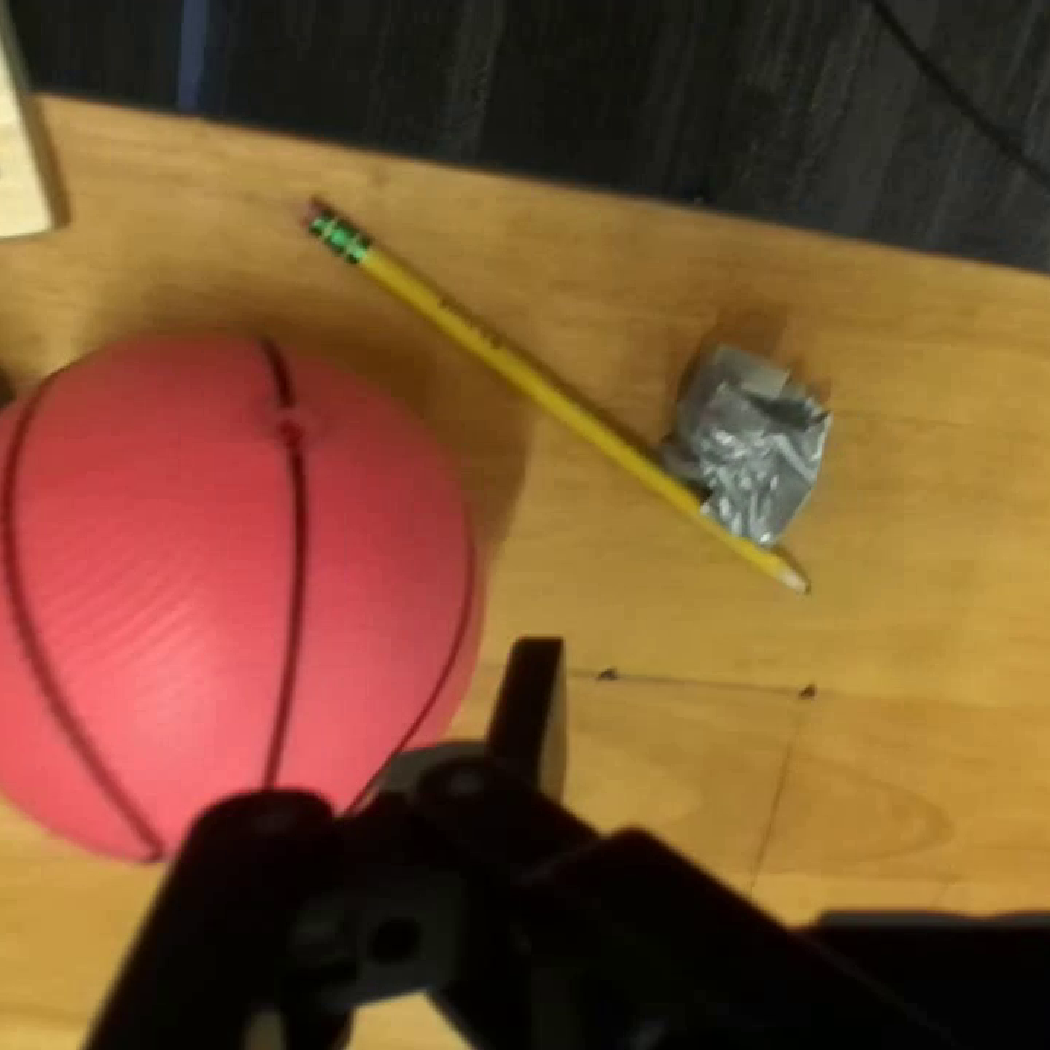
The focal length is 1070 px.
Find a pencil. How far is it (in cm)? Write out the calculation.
Location: (495, 352)
Endpoints: (308, 210), (808, 587)
Apparent size = √((808 − 308)² + (587 − 210)²) = 626 px
Actual size ≈ 18.0 cm
Depth = focal length × actual size / apparent size = 1070 × 18.0 / 626 = 30.8 cm
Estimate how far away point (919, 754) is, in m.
0.376
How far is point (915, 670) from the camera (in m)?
0.362
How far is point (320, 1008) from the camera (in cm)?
11.1
